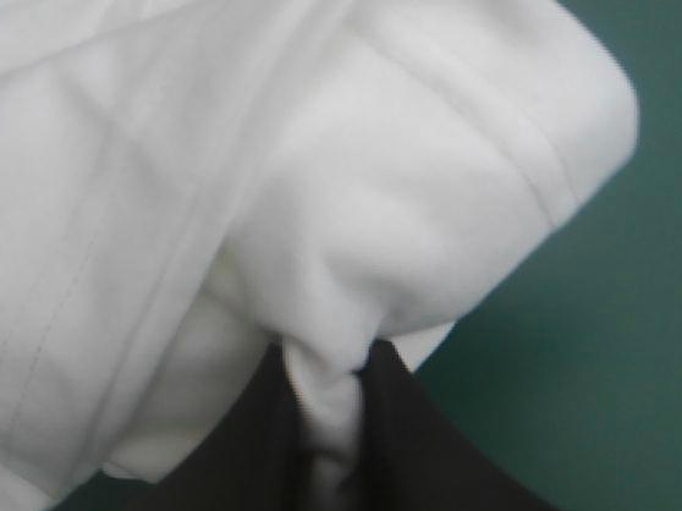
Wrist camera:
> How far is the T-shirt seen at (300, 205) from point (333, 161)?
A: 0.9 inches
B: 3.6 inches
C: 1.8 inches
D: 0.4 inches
D: 0.4 inches
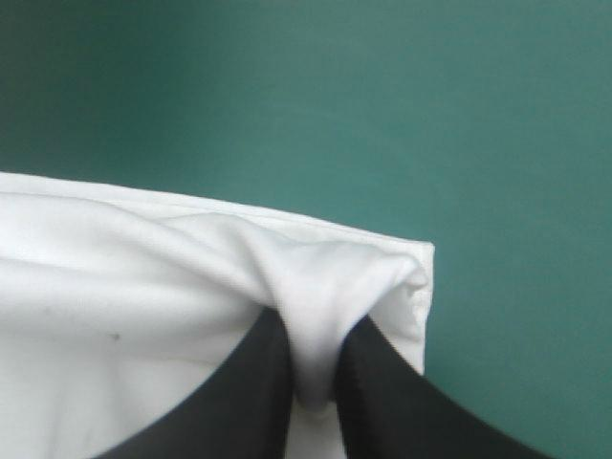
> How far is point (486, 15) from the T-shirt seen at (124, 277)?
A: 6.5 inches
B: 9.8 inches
A: 6.5 inches
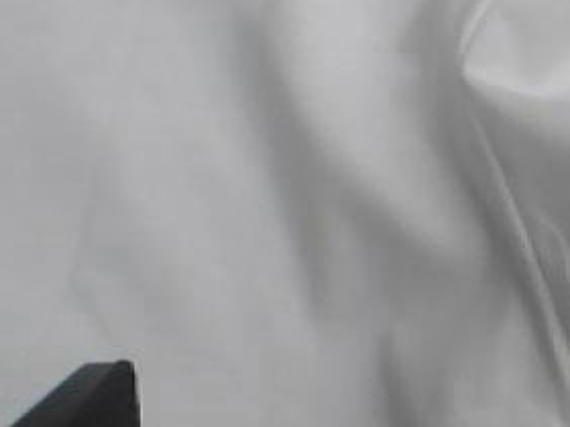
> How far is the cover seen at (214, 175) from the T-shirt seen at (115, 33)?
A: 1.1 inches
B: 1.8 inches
B: 1.8 inches
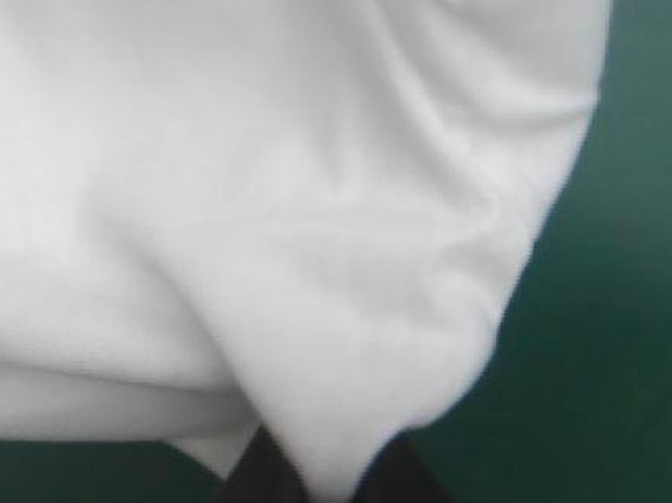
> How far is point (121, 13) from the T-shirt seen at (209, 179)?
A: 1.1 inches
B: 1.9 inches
A: 1.1 inches
